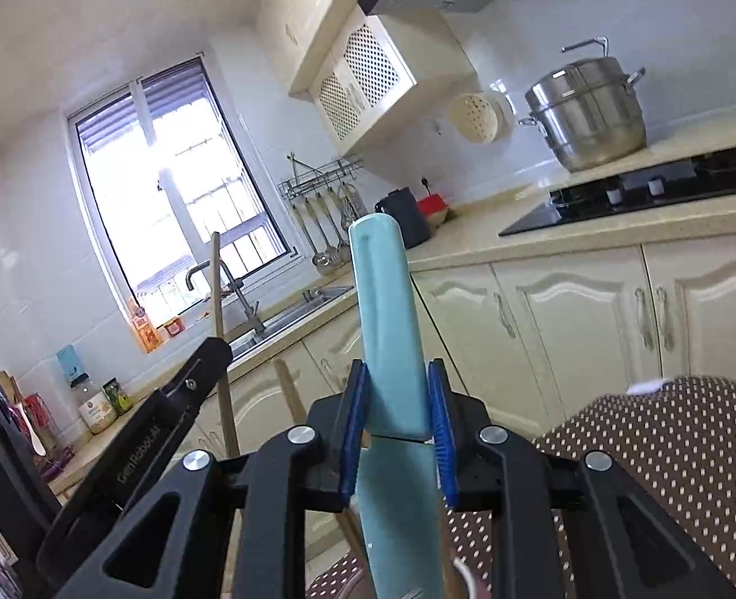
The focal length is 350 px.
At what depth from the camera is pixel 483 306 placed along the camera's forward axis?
942 mm

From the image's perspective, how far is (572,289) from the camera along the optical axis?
637mm

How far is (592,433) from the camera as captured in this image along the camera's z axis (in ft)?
0.890

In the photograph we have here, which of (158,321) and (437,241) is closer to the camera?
(437,241)

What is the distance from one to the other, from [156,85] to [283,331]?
1.580 m

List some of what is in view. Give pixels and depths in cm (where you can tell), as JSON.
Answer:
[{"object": "hob", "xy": [666, 189], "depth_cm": 44.5}, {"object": "light blue knife", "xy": [391, 330], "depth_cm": 12.3}, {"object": "brown dotted cloth", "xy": [705, 470]}]

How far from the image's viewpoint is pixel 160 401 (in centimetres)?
10.4

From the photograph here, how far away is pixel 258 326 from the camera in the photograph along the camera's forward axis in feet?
4.535

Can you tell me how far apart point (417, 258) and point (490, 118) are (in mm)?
635

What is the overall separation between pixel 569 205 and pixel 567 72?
33.7 cm

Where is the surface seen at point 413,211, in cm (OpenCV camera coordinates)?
(18.1, -35.1, 135.3)

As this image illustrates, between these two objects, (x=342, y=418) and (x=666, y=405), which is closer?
(x=342, y=418)

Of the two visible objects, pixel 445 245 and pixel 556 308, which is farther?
pixel 445 245

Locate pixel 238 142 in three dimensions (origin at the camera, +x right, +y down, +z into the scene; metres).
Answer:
(-0.664, -0.769, 1.524)

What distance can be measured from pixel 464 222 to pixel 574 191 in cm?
63.6

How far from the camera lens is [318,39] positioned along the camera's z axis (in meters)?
1.134

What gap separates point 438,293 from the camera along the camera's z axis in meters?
1.104

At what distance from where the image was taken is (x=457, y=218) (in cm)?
157.1
